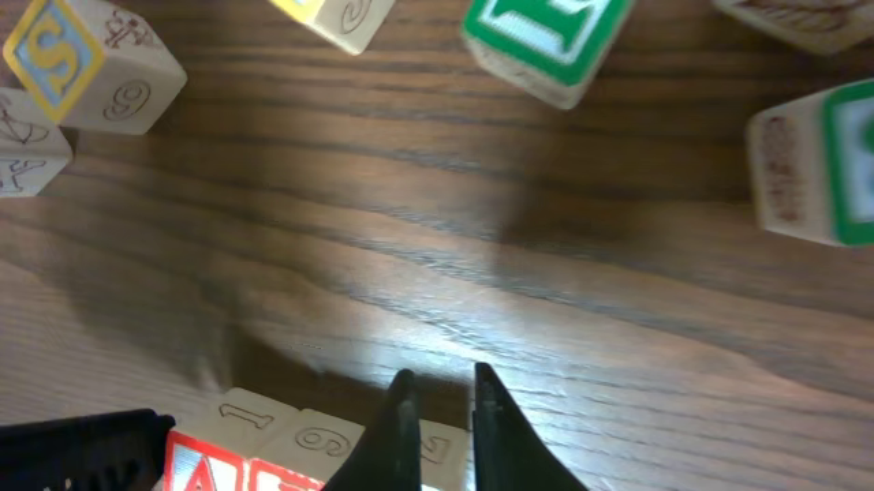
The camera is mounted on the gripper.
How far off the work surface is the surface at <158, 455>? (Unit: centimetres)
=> 2.7
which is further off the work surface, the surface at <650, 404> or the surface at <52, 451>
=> surface at <52, 451>
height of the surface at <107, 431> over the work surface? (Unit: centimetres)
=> 4.0
